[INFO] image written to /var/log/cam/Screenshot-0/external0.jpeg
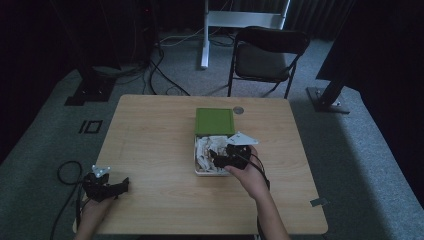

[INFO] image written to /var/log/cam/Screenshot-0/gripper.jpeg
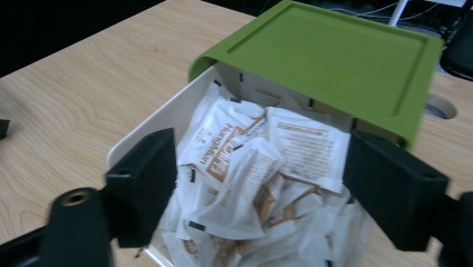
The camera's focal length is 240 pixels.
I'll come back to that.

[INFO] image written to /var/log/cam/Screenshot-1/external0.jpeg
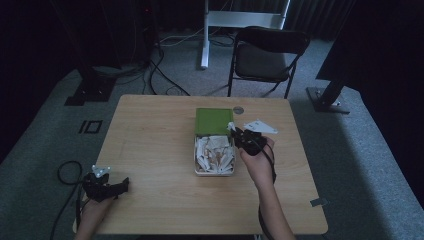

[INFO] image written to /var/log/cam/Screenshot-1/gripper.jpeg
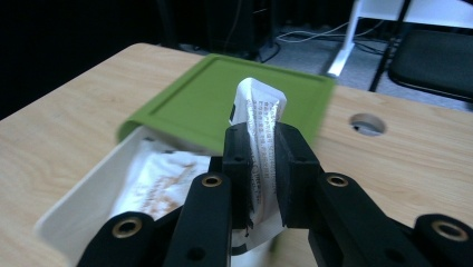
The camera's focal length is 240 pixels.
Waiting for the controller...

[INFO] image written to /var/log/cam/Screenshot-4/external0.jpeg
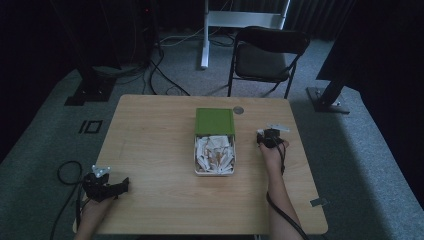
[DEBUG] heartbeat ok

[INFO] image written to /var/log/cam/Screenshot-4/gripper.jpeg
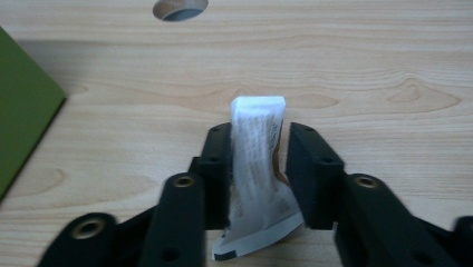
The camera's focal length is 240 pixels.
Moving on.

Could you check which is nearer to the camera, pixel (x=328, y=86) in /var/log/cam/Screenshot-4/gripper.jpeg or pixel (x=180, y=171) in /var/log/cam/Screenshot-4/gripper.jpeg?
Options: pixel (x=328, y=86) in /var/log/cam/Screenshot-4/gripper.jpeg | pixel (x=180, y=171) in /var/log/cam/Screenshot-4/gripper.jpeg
pixel (x=180, y=171) in /var/log/cam/Screenshot-4/gripper.jpeg
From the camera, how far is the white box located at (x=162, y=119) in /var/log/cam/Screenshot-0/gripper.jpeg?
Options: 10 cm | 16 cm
16 cm
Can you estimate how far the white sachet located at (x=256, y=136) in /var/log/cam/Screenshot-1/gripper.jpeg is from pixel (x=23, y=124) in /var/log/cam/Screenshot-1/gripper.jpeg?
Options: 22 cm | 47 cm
47 cm
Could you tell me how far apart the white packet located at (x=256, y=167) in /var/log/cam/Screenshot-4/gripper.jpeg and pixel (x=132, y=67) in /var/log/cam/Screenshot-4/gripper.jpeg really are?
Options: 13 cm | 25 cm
13 cm
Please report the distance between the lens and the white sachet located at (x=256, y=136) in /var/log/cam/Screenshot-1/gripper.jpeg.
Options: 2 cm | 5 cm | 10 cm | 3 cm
10 cm
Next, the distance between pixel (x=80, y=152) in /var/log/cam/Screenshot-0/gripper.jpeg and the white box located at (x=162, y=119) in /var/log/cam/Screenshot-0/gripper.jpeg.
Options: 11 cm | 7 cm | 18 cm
18 cm
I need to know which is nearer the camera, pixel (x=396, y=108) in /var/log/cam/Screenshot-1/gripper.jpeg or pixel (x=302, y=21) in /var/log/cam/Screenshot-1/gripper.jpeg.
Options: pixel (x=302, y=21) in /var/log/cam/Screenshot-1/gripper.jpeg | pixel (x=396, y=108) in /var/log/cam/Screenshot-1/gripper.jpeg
pixel (x=396, y=108) in /var/log/cam/Screenshot-1/gripper.jpeg
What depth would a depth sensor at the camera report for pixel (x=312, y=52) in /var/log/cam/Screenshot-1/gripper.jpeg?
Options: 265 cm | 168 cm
168 cm
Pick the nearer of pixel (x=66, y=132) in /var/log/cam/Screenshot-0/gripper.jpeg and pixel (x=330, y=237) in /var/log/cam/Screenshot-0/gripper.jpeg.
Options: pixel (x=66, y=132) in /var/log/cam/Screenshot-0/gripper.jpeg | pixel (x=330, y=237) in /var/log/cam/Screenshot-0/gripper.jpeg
pixel (x=330, y=237) in /var/log/cam/Screenshot-0/gripper.jpeg
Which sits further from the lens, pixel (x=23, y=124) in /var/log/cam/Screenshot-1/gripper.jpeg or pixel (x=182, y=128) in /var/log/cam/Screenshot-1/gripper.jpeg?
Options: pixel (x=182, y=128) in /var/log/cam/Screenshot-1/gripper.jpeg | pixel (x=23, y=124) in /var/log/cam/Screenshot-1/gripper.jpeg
pixel (x=23, y=124) in /var/log/cam/Screenshot-1/gripper.jpeg
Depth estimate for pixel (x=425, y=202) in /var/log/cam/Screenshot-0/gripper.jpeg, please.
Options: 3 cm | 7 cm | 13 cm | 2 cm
7 cm
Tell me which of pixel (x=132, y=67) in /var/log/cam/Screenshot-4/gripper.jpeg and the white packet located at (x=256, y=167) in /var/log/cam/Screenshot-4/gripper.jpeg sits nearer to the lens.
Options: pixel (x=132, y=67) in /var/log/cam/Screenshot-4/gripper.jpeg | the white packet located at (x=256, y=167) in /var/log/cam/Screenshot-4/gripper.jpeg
the white packet located at (x=256, y=167) in /var/log/cam/Screenshot-4/gripper.jpeg
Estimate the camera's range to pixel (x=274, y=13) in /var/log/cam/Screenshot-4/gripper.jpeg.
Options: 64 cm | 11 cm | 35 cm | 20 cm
20 cm
